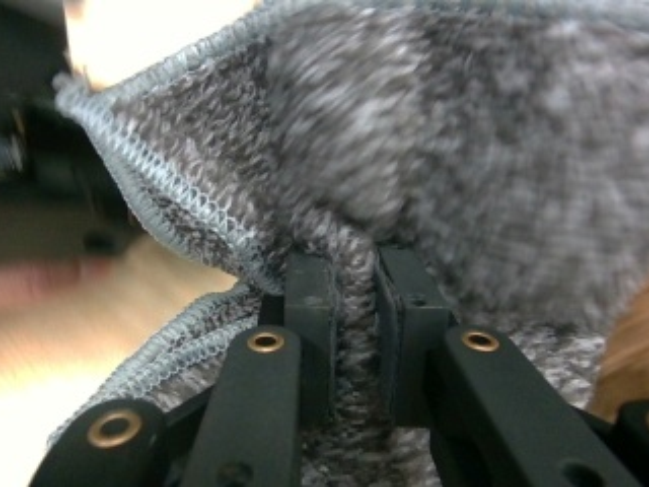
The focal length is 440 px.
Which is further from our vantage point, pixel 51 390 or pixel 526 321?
pixel 51 390

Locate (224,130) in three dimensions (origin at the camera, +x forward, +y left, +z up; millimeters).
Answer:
(98, 23, 25)

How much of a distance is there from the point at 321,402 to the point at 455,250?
0.157 feet

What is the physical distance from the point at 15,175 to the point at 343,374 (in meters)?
0.097

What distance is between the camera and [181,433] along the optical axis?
0.066m

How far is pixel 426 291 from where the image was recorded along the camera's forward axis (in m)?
0.082

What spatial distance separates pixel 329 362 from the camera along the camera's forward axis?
0.078 metres

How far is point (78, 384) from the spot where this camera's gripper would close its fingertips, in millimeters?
115

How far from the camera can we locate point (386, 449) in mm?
90

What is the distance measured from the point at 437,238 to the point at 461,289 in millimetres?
14

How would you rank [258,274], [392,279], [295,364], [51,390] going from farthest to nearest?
[51,390] → [258,274] → [392,279] → [295,364]

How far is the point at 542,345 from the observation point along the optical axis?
10.3 cm

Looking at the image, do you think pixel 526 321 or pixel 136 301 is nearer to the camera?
pixel 526 321

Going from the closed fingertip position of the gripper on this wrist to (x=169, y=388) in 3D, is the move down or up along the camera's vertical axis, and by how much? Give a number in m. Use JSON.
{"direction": "down", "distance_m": 0.025}

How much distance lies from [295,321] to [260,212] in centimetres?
3.5

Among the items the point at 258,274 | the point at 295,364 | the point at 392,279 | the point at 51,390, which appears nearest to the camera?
the point at 295,364

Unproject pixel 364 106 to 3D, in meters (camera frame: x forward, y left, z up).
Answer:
(0.093, -0.008, 0.029)

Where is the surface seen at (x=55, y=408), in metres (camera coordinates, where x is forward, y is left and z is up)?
(0.155, 0.097, -0.060)

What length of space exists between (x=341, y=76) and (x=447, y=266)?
0.050m

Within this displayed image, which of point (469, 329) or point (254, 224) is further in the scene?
point (254, 224)

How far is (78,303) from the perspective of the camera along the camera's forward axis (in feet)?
0.559

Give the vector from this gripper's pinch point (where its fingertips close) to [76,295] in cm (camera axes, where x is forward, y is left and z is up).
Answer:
(5.9, 10.4, -1.4)

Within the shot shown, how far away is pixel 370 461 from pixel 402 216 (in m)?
0.054

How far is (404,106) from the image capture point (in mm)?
94

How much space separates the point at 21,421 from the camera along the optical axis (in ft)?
0.499

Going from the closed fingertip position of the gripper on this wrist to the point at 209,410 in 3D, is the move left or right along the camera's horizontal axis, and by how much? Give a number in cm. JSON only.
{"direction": "left", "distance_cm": 1.9}

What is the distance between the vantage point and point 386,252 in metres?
0.097
